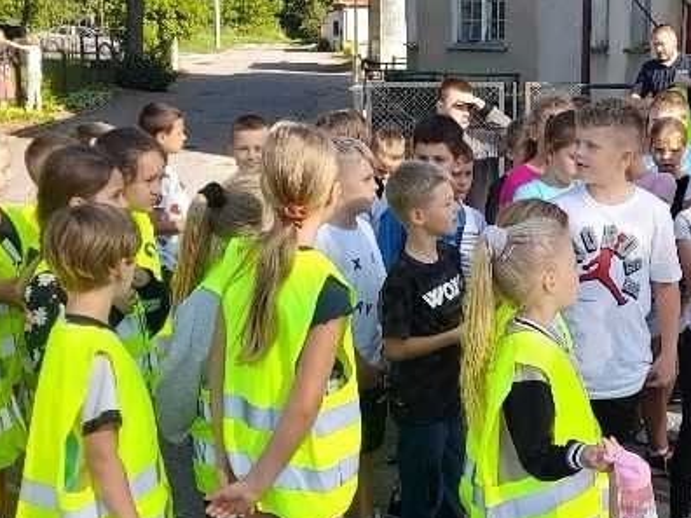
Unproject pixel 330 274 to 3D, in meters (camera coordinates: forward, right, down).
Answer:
(2.86, -0.03, 0.04)

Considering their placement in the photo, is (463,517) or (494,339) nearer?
(494,339)

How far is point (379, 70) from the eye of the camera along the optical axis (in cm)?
2976

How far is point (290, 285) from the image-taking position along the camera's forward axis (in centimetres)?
283

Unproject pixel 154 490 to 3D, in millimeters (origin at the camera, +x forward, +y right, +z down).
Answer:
(3088, -474, 590)

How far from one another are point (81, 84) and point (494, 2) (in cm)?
1164

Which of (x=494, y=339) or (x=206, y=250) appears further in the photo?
(x=206, y=250)

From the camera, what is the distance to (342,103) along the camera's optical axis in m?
25.8

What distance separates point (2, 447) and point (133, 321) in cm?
52

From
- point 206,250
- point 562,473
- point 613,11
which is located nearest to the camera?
point 562,473

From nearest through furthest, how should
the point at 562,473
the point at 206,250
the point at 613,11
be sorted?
the point at 562,473 < the point at 206,250 < the point at 613,11

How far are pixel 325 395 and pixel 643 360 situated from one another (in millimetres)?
1337

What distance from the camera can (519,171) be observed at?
4911mm

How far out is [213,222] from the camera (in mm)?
3722

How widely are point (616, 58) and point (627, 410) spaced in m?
15.2

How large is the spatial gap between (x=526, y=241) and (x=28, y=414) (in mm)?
1958

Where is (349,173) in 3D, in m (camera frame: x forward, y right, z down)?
(3.73, 0.02, -0.27)

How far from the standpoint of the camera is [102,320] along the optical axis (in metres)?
2.95

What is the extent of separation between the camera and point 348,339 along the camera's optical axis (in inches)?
119

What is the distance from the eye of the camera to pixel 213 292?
3.06 meters

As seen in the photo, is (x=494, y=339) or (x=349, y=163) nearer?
(x=494, y=339)

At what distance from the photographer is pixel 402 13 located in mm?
49615

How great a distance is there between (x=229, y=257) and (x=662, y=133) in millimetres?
3406
